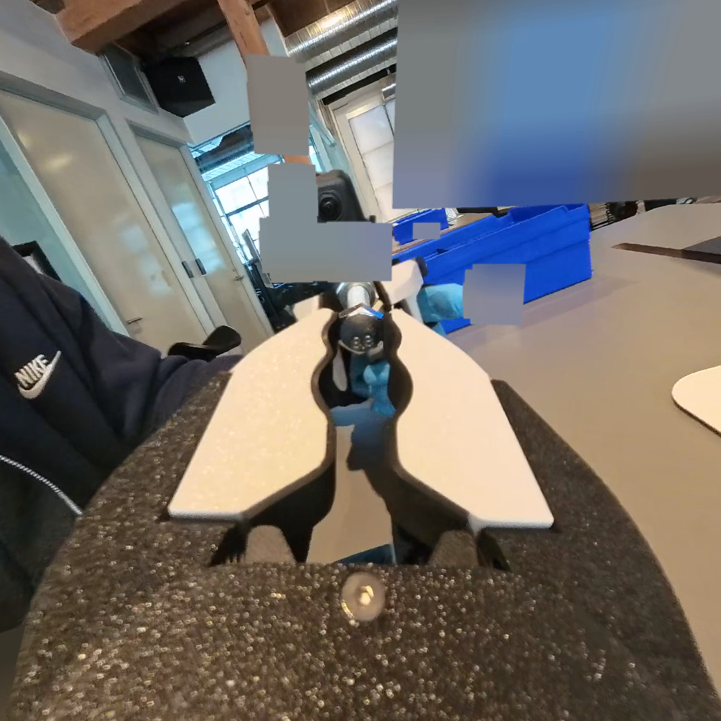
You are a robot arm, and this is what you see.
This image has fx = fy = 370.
Judging from the image, how far is pixel column 637, row 388 from the bolt @ column 360, row 342?
Answer:
~23.0 centimeters
Please report the distance between the lens and the bolt @ column 360, row 342.
Answer:
Estimated at 13.4 centimeters.
Does the gap between the lens and pixel column 192, row 380 exceed 80 centimeters?
Answer:
Nope
At what distance from the camera does pixel column 156, row 127 appear?
Answer:
331.7 centimeters or so.
what is distance of pixel column 31, row 81 to the camera
Answer:
The camera is 212.3 centimeters from pixel column 31, row 81.
